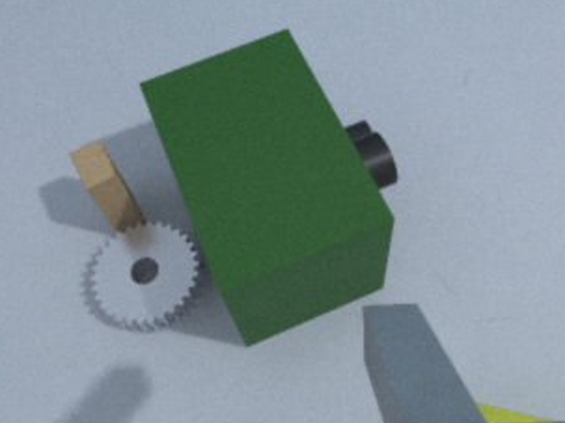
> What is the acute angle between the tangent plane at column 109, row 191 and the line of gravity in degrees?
approx. 0°
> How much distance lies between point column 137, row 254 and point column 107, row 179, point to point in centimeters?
approx. 5 cm
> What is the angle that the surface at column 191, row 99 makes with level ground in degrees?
approx. 0°
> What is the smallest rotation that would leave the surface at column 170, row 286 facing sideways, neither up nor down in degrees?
approx. 90°
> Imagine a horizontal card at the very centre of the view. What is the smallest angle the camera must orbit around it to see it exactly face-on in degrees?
approx. 26°
